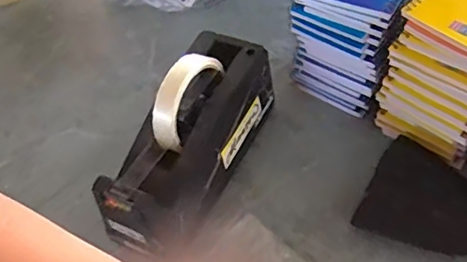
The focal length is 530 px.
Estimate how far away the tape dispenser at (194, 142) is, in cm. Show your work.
Edge pixels: (253, 43), (120, 243)
Physical size ≈ 21.9 cm
Apparent size = √((253 - 120)² + (243 - 43)²) = 240 px
Distance from the camera = focal length · physical size / apparent size = 530 · 21.9 / 240 = 48.4 cm
